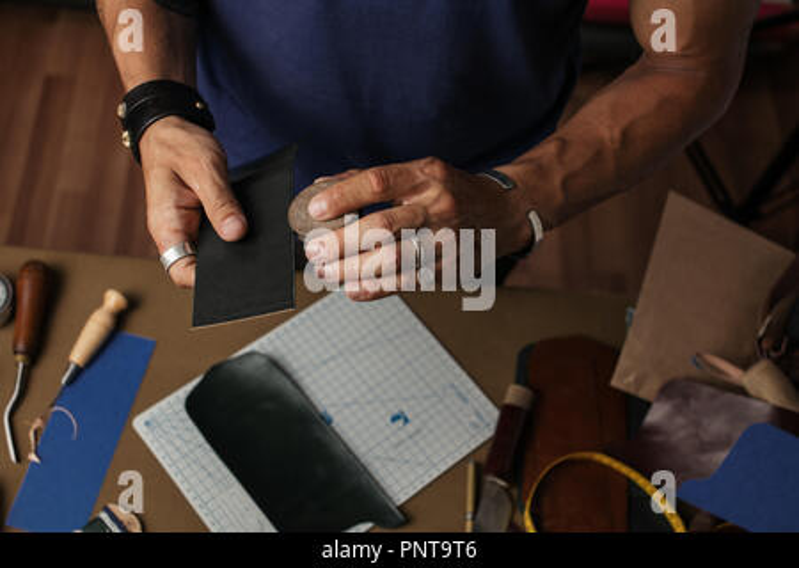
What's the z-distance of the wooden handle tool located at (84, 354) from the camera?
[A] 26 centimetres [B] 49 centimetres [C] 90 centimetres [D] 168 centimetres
C
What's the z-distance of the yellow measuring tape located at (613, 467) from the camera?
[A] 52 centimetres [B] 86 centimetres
B
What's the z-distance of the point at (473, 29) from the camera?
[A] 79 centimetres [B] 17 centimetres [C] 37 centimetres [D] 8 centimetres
A
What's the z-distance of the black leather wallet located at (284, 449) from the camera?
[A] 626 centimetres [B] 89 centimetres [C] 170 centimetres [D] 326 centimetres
B
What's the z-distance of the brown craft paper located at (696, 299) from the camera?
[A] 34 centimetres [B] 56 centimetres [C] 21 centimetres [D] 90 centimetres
D
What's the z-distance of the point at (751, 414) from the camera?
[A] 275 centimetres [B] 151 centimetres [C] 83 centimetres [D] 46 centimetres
C
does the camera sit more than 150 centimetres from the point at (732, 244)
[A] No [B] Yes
A
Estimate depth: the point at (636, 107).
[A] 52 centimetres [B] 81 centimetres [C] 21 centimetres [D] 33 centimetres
B
